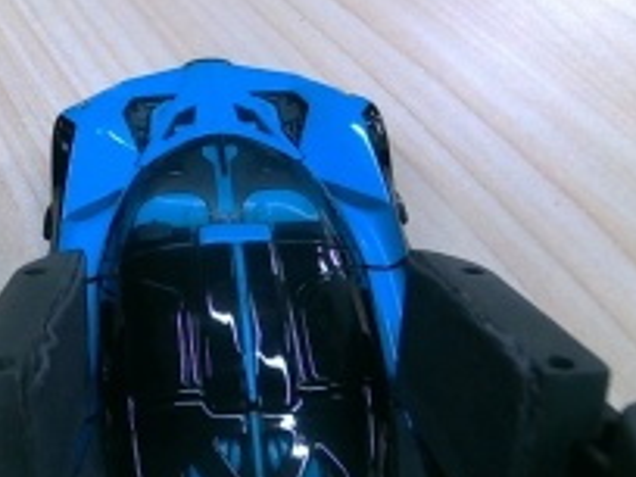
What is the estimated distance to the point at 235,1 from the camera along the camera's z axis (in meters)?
0.194

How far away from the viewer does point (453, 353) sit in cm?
8.2

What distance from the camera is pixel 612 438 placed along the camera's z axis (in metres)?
0.071

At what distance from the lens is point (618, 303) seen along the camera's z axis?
0.152 meters

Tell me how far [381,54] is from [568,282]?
0.076 meters

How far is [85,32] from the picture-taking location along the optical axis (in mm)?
181

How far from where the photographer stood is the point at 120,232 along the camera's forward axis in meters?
0.100

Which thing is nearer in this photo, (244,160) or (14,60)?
(244,160)

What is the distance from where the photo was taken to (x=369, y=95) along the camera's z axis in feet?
0.586

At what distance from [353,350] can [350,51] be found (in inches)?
4.66

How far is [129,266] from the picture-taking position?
9.1 cm

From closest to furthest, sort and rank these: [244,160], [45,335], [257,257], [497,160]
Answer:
[45,335], [257,257], [244,160], [497,160]

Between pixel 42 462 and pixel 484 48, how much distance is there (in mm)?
163

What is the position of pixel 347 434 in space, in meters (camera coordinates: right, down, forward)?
(0.003, 0.023, 0.081)

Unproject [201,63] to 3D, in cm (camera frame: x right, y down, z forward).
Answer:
(-2.6, -3.9, 15.0)

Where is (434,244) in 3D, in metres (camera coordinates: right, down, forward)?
(0.024, 0.002, 0.155)

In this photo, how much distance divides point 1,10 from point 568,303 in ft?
0.539

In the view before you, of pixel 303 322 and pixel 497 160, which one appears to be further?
pixel 497 160

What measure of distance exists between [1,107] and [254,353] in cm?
11.8

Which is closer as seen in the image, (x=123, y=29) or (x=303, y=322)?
(x=303, y=322)

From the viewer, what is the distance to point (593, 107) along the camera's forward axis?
0.184m

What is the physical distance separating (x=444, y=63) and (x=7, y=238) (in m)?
0.119

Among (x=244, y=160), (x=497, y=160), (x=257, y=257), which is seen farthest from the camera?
(x=497, y=160)
